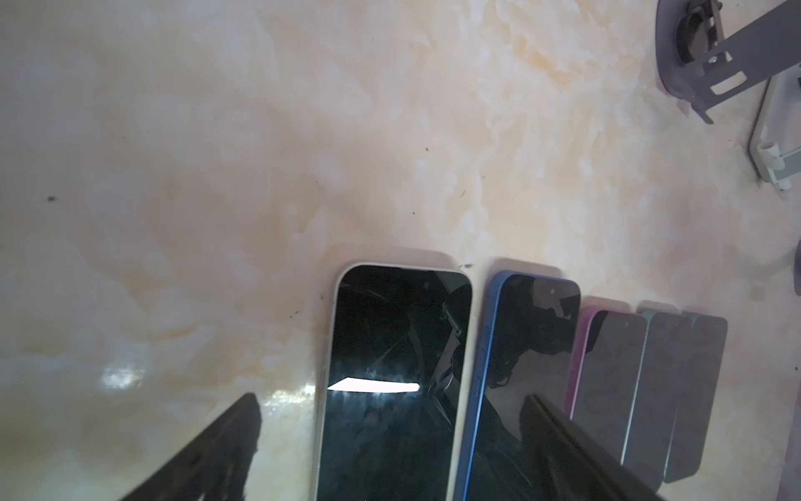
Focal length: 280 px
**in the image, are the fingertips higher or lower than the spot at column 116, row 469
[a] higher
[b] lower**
[a] higher

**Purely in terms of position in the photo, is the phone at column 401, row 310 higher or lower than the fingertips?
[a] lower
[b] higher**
[b] higher

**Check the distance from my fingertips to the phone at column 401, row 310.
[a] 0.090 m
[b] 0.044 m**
[b] 0.044 m

